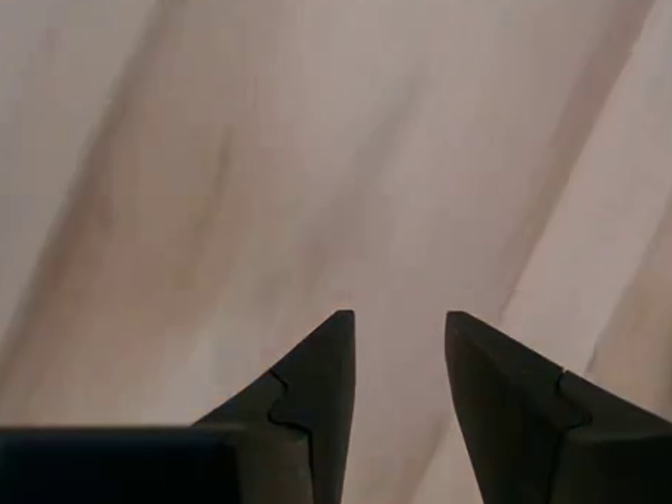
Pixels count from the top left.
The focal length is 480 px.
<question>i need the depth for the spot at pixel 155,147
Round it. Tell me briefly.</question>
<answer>The spot at pixel 155,147 sits about 13 cm away.</answer>
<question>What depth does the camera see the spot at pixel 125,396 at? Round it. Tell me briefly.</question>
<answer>The depth is 14 cm.</answer>
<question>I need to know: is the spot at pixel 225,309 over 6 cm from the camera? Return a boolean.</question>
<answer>true</answer>
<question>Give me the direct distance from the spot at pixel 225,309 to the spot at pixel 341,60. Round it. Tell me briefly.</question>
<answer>The distance is about 8 cm.</answer>
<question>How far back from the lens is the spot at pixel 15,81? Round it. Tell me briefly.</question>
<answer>12 cm, roughly.</answer>
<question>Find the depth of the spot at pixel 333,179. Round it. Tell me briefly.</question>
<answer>Looks like 15 cm.</answer>
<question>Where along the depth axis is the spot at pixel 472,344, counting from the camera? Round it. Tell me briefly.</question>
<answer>Close to 9 cm.</answer>
